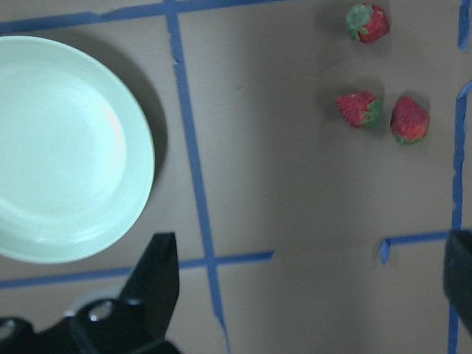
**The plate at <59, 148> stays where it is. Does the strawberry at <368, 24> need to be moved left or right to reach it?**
left

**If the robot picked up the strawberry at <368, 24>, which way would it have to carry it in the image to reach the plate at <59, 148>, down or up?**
down

